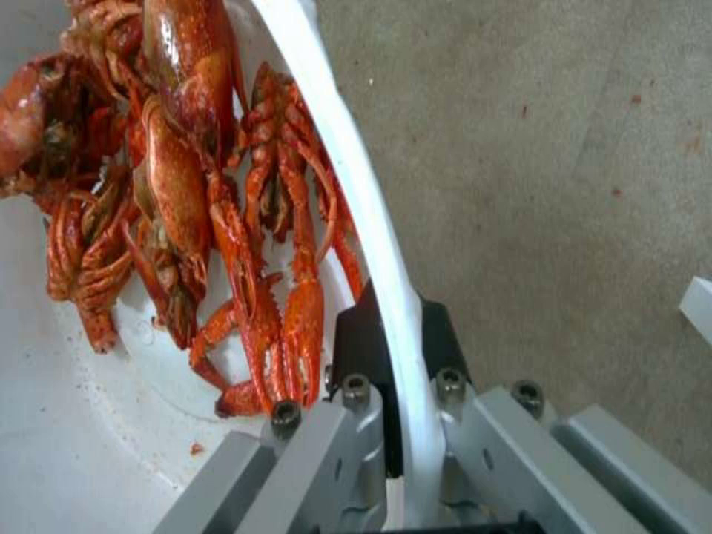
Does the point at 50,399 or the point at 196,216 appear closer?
the point at 196,216

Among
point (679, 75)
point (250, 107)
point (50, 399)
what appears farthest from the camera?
point (679, 75)

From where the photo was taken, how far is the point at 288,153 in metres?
0.140

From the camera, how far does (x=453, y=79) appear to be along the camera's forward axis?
2.190 feet

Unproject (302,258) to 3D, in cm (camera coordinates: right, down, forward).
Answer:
(-2.3, -0.3, 14.7)

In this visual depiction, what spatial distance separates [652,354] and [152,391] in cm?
81.1

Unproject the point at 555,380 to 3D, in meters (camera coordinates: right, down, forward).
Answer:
(0.386, 0.164, 0.715)

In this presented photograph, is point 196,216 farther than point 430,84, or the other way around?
point 430,84

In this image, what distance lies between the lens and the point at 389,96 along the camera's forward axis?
2.296 ft

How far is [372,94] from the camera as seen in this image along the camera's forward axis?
70.7cm

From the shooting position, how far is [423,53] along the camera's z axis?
2.204 ft

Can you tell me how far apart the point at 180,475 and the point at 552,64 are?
2.312 ft

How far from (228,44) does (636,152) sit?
72.4 centimetres

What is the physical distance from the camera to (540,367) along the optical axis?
0.717 metres

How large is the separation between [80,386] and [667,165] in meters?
0.815

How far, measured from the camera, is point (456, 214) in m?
0.705

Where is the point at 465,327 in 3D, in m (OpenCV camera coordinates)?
(0.215, 0.088, 0.734)

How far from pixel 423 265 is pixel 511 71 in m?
0.307

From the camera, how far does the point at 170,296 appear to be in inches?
6.13

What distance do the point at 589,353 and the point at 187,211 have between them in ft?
2.499

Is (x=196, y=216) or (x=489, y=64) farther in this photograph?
(x=489, y=64)

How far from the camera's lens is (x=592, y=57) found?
0.613 meters

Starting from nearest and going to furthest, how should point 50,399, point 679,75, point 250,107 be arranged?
point 250,107, point 50,399, point 679,75
